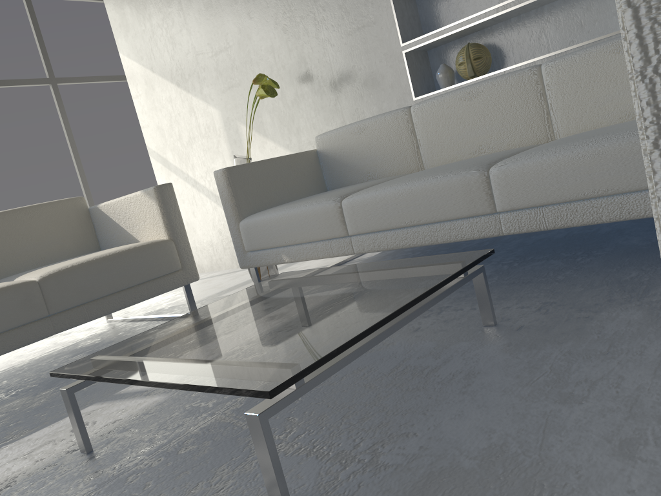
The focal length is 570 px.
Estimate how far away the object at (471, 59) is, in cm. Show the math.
Endpoints: (468, 42), (468, 79)
True span: about 16.6 cm
Span in the image = 79 - 42 = 37 px
Distance = focal length * true span / span in the image = 570 * 16.6 / 37 = 255.7 cm
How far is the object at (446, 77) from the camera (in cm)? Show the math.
Endpoints: (443, 63), (443, 88)
True span: about 11.8 cm
Span in the image = 88 - 63 = 25 px
Distance = focal length * true span / span in the image = 570 * 11.8 / 25 = 269.0 cm
